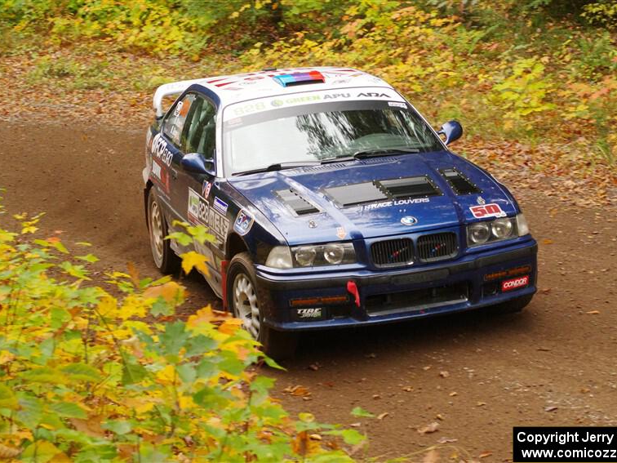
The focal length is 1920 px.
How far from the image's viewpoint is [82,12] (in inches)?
1781

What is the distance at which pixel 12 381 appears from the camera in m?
8.27

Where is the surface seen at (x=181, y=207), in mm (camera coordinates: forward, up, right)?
(16645, 212, -1100)

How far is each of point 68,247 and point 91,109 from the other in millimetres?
14622

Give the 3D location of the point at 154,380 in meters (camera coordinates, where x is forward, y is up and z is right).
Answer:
(8.35, -0.65, -0.67)

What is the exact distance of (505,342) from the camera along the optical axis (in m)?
13.7

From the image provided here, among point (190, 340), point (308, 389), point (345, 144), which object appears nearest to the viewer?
point (190, 340)

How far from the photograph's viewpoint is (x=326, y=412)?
1202 centimetres

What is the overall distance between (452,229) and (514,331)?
135 cm

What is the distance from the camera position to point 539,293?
15625 millimetres

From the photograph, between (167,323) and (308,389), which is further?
(308,389)

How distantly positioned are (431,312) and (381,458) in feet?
8.30

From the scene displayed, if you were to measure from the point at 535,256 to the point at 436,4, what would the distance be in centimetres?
2239

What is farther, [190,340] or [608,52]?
[608,52]

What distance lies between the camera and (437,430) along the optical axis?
36.9 ft

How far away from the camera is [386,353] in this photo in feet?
44.7

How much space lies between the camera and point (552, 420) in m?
11.2

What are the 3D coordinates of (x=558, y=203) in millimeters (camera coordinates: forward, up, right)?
(20614, 298, 2686)

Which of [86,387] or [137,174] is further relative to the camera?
[137,174]

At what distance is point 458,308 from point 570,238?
5517mm

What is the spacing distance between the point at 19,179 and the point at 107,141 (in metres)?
3.96

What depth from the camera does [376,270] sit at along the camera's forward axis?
42.0ft

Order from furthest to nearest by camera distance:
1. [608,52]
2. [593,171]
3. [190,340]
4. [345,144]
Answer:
1. [608,52]
2. [593,171]
3. [345,144]
4. [190,340]
